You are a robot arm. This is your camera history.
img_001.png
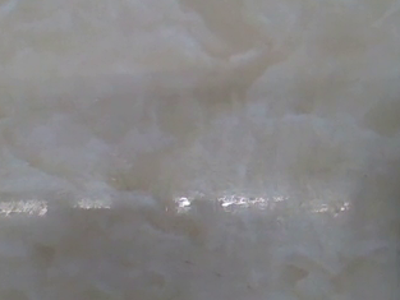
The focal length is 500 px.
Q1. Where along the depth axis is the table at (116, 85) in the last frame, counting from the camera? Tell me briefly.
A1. Looks like 9.6 in.

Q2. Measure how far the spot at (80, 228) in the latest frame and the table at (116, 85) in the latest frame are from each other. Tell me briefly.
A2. ~2.8 in

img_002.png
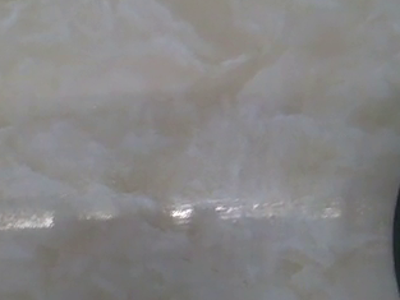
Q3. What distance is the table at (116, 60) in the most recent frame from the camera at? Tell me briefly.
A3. 10.1 in.

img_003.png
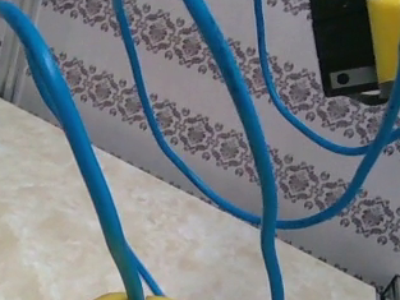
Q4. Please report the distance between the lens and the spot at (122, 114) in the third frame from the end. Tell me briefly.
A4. It's roughly 9.6 in from the lens.

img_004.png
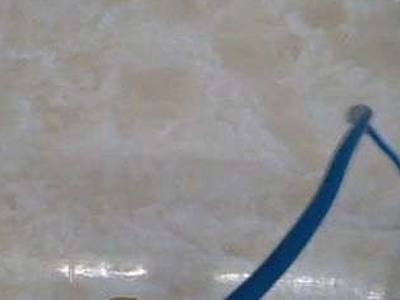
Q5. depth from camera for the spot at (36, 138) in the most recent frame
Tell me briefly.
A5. Depth: 15.6 in.

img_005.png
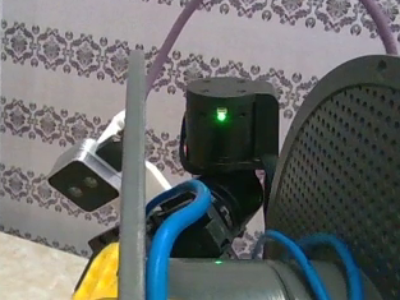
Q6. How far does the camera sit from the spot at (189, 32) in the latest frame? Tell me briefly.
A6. It's about 29.2 in away.

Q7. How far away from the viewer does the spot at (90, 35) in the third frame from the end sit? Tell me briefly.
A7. Looks like 32.5 in.

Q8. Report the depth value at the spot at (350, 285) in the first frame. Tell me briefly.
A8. 10.0 in or so.

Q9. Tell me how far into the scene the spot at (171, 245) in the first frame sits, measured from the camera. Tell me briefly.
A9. That's 9.6 in.

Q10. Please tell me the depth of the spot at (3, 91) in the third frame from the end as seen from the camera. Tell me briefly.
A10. Around 34.7 in.

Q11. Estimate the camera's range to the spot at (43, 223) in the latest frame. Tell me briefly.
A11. I'd estimate 36.4 in.

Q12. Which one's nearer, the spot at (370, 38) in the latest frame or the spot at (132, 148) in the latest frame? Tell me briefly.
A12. It's the spot at (132, 148) in the latest frame.

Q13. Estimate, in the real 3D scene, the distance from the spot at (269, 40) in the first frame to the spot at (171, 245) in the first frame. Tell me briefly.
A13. Looks like 4.4 in.

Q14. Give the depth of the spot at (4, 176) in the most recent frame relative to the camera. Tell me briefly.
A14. Estimated at 35.5 in.

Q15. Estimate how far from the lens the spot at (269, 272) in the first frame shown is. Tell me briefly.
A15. About 9.8 in.

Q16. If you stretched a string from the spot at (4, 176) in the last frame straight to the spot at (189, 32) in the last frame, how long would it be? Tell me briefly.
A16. Best guess: 17.5 in.

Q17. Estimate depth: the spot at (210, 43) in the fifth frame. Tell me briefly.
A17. It's roughly 29.2 in from the lens.

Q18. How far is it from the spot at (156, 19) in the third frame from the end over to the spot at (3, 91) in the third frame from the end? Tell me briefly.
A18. It comes to 12.6 in.

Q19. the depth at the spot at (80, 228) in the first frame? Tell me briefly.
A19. About 9.4 in from the camera.

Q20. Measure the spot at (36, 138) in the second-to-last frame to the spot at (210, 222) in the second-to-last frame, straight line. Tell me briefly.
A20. 6.1 in

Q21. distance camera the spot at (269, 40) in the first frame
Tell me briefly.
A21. Close to 10.0 in.

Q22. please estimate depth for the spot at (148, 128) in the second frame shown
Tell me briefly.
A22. I'd say 10.1 in.

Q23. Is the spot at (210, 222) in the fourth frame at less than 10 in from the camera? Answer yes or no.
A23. no

